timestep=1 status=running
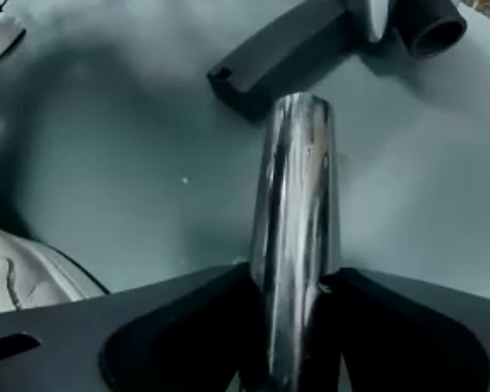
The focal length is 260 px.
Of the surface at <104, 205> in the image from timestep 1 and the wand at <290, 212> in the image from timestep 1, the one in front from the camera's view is the wand at <290, 212> in the image from timestep 1.
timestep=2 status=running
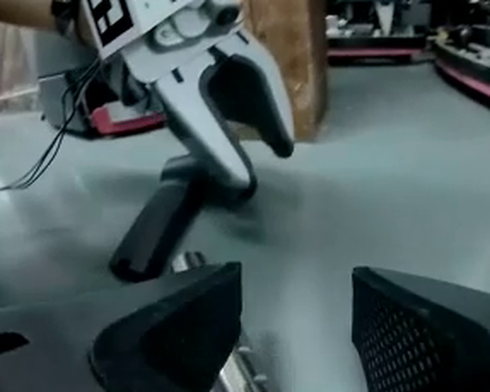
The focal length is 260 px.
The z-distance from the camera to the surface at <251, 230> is 271 millimeters.
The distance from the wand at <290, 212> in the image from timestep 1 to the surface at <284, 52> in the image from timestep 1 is 98 millimeters.
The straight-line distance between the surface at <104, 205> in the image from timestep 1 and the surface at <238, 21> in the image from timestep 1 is 186 millimeters.
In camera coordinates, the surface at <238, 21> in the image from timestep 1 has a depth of 201 millimeters.
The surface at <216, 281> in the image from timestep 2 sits 91 millimeters from the camera.
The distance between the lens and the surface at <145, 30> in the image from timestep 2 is 125 millimeters.
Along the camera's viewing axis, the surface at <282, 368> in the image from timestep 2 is 165 millimeters out.
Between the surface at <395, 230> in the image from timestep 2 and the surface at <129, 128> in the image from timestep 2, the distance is 508 millimeters.
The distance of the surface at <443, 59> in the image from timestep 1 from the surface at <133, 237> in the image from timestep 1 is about 249 millimeters.
